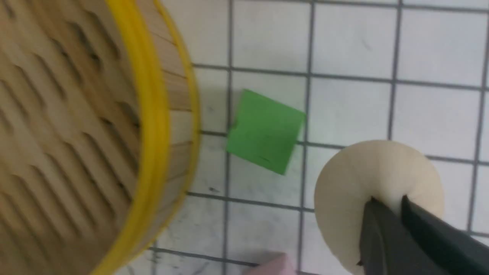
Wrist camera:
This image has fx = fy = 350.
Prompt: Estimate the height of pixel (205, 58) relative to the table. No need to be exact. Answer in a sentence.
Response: Pixel (205, 58) is 0.00 meters above the table.

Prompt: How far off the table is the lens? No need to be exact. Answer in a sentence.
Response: The camera is 0.21 meters above the table.

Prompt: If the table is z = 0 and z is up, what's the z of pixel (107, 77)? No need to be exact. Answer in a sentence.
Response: Relative to the table, the height of pixel (107, 77) is 0.03 meters.

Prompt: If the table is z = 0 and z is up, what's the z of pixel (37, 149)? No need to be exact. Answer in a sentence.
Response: Relative to the table, the height of pixel (37, 149) is 0.03 meters.

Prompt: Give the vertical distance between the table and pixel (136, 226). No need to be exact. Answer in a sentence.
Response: Pixel (136, 226) is 0.06 meters above the table.

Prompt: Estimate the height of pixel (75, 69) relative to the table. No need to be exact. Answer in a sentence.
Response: Pixel (75, 69) is 0.03 meters above the table.

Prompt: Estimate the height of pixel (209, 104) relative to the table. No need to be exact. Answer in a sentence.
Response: Relative to the table, the height of pixel (209, 104) is 0.00 meters.

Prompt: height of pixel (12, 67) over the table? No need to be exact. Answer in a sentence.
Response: Measured up from the table, pixel (12, 67) is at 0.03 meters.

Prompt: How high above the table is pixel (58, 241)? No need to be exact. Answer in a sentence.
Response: Pixel (58, 241) is 0.03 meters above the table.

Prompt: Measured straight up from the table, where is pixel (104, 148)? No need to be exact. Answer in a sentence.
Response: Relative to the table, the height of pixel (104, 148) is 0.03 meters.

